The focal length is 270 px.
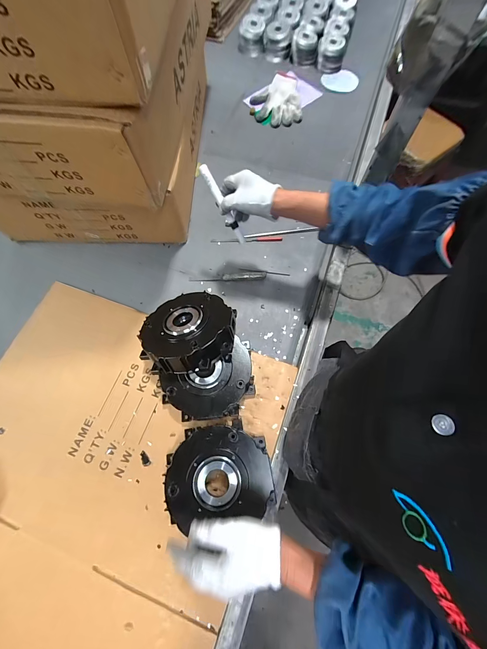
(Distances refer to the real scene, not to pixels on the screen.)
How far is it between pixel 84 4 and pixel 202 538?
1.878 feet

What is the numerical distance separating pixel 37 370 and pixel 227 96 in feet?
3.228

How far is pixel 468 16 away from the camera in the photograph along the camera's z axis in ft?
0.995

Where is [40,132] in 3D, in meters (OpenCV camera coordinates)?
(-0.277, -0.262, 0.366)

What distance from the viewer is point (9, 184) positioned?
47.2 centimetres

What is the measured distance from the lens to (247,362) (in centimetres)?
50.7

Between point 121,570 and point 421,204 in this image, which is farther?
point 121,570

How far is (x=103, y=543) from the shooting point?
1.490ft

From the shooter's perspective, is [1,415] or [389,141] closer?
[389,141]

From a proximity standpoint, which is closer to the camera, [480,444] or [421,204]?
[480,444]

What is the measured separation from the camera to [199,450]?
452mm

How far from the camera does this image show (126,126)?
356 millimetres

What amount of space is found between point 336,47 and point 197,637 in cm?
152.9

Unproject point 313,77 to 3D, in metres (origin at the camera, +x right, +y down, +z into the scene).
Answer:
(0.253, -0.888, 0.965)

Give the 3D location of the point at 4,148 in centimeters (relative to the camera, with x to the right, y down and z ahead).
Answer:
(-35.4, -26.0, 39.8)

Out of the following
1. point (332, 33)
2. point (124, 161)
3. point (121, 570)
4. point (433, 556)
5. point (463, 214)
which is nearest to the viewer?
point (433, 556)

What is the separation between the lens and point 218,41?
915mm

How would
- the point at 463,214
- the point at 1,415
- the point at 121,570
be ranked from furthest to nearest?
1. the point at 1,415
2. the point at 121,570
3. the point at 463,214

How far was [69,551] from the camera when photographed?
1.480 feet

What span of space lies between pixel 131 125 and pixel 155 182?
99 millimetres

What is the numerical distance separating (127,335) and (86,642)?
0.491 m

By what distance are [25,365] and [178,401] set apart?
0.354m

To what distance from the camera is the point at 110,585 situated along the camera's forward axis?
0.436 metres
